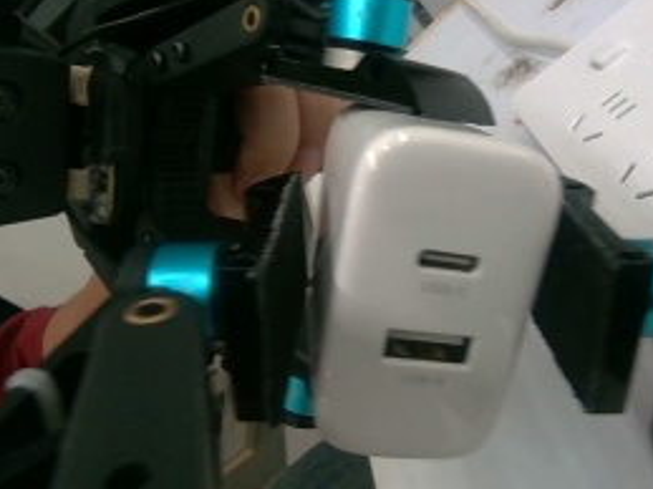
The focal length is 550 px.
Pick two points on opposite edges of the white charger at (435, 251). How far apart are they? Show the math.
True size ≈ 5.7 cm
Edges: (413, 454), (449, 126)
Size in pixels = √((449 − 413)² + (454 − 126)²) = 330 px
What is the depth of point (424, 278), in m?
0.088
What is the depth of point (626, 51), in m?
0.224
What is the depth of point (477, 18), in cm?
43.7
